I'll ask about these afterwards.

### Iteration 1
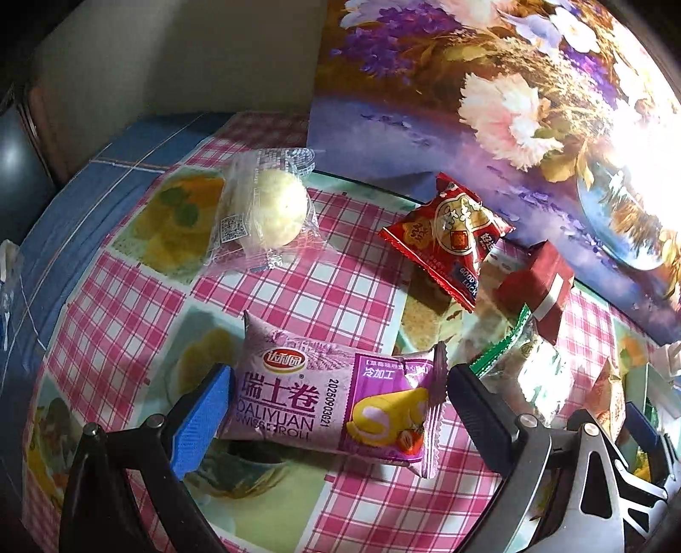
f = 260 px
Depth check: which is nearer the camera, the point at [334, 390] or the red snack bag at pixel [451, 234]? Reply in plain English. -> Going with the point at [334, 390].
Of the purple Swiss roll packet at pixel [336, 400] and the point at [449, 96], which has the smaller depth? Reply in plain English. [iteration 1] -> The purple Swiss roll packet at pixel [336, 400], I think.

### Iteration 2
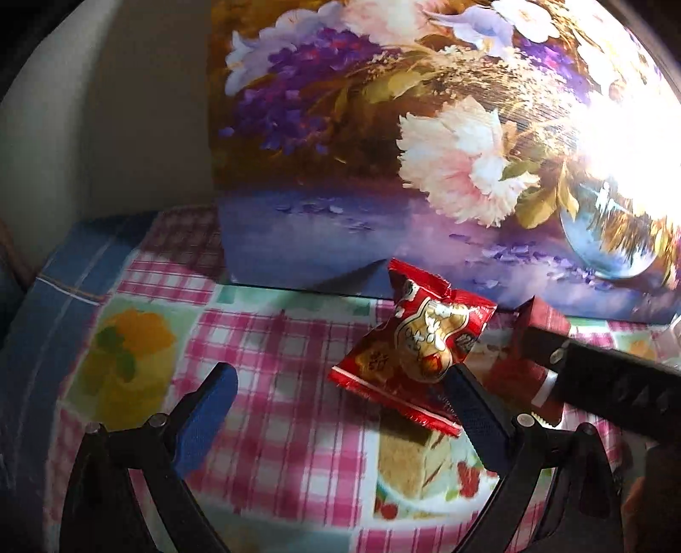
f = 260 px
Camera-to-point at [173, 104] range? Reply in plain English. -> That's 18.8 cm.
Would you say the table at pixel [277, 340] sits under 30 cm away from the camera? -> yes
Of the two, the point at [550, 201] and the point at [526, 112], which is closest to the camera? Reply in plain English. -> The point at [526, 112] is the nearer one.
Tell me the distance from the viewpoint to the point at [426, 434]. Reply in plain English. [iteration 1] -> Roughly 9.5 cm from the viewpoint.
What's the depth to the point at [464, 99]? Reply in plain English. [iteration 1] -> It's roughly 13.5 cm from the lens.
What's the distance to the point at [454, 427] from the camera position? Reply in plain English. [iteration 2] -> Maybe 11.4 cm.
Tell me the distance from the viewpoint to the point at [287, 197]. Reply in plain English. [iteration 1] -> About 14.8 cm from the camera.
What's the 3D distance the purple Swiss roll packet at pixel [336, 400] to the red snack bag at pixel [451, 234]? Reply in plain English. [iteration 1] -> Roughly 11.5 cm in a straight line.
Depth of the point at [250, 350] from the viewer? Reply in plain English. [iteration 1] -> Looks like 10.7 cm.
